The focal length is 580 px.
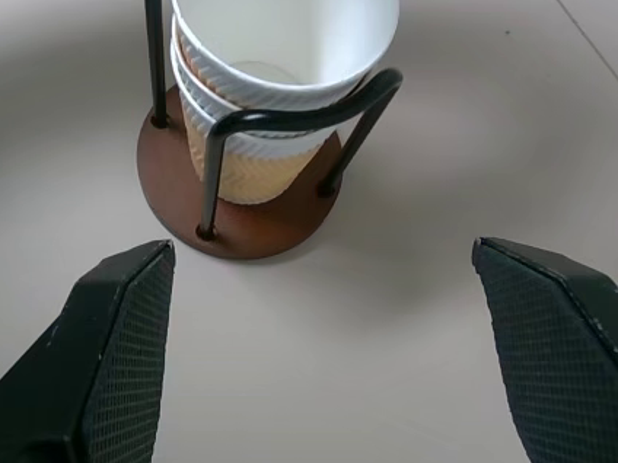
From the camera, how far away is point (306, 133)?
0.631ft

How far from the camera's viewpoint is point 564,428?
0.08 meters

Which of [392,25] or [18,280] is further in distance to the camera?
[18,280]

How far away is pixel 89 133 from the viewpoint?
0.942 ft

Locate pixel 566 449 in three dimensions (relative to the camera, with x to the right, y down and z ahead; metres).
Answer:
(0.033, 0.028, 0.078)

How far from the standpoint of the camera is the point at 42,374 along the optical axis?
63mm

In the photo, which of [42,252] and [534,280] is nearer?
[534,280]

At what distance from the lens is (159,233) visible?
0.28m

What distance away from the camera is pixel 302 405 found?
270mm

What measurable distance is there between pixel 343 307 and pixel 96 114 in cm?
16.1

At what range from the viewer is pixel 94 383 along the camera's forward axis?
0.06 meters

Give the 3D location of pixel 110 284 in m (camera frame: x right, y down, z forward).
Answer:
(-0.027, 0.007, 0.077)

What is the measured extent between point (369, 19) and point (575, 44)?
241 mm

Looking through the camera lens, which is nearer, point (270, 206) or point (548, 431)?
point (548, 431)

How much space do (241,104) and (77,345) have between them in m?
0.13

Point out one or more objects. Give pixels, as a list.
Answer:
- wire cup holder [241, 208]

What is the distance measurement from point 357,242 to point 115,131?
0.14m

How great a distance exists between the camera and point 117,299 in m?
0.07
